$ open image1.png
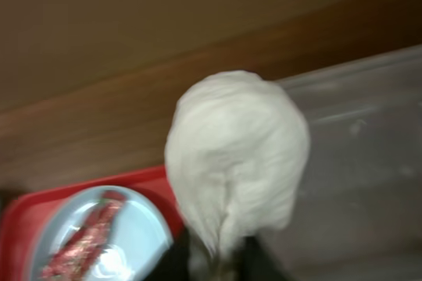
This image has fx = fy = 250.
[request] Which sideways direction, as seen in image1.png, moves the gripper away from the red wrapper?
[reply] right
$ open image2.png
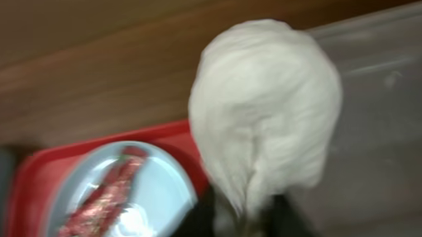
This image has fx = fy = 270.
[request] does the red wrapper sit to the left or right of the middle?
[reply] left
